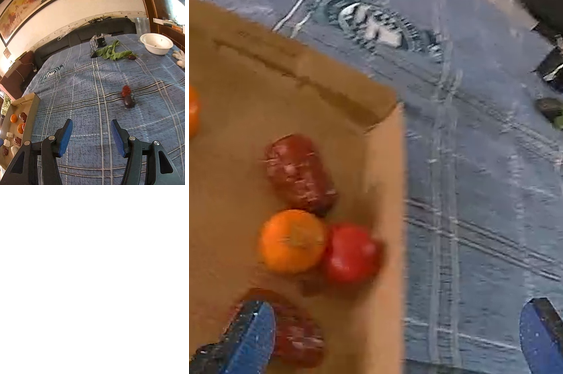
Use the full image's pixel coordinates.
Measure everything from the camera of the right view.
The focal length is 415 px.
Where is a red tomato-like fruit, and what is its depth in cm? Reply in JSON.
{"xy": [353, 253], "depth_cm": 20.2}
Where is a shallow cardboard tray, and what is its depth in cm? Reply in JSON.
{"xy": [394, 253], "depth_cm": 20.8}
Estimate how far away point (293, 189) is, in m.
0.213
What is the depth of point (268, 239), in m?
0.185
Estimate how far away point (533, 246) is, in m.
0.328
